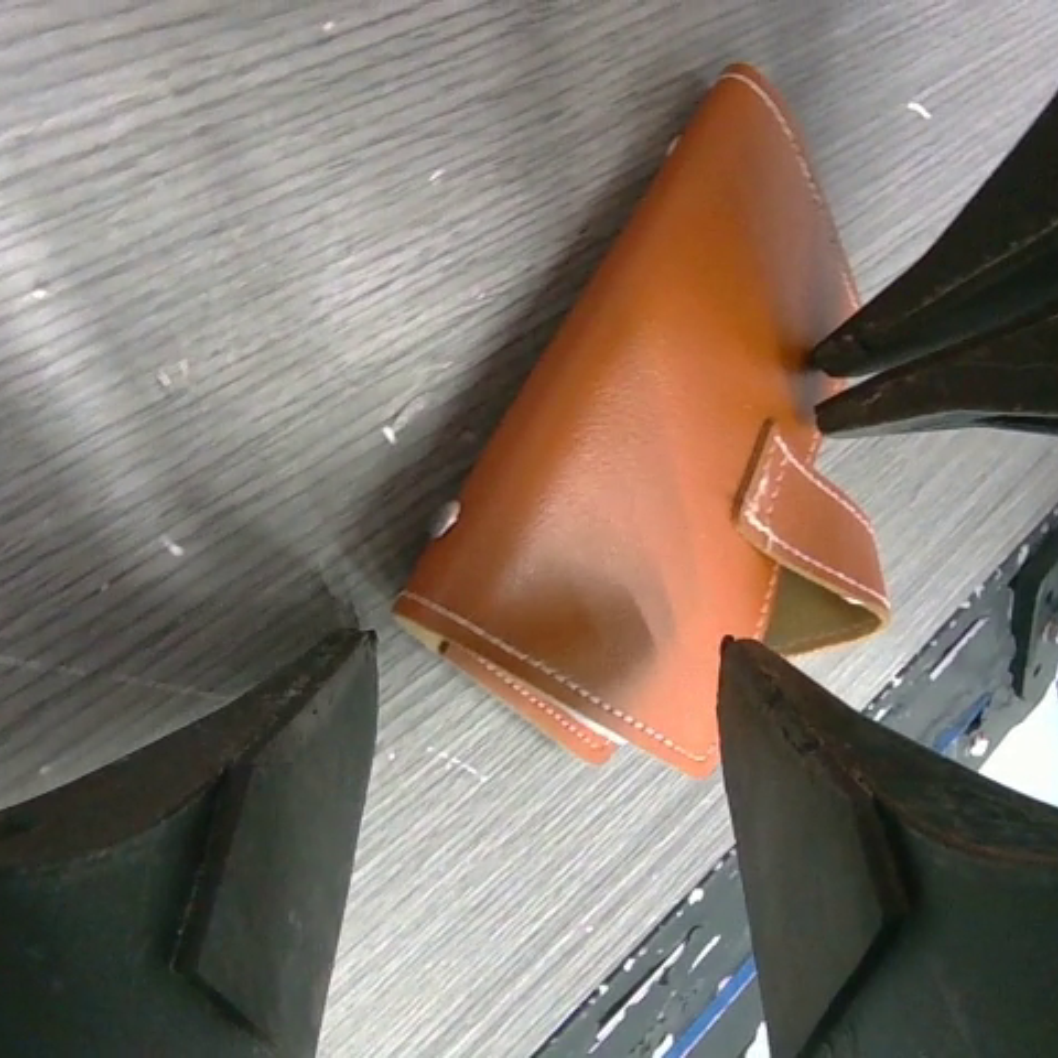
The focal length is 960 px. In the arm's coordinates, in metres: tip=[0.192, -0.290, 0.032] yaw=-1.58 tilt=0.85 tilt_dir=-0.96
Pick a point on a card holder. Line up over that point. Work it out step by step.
Card holder: pixel (657, 534)
Spot straight below the gripper: (541, 649)
Error right in the image ≈ 0.023 m
Error up in the image ≈ 0.013 m
Image right, in the arm's axes = (cos(yaw), sin(yaw)) = (cos(-1.58), sin(-1.58)) = (-0.009, -1.000)
Image up, in the arm's axes = (-sin(yaw), cos(yaw)) = (1.000, -0.009)
Move = error right × image right + error up × image up = 0.023 × (-0.009, -1.000) + 0.013 × (1.000, -0.009) = (0.013, -0.023) m
Goal = tip + move = (0.192, -0.290) + (0.013, -0.023) = (0.205, -0.313) m
Distance to move = √(0.013² + (-0.023)²) = 0.026 m
Lined up to begin with (within 0.02 m)? 0.026 ≥ 0.02, so no
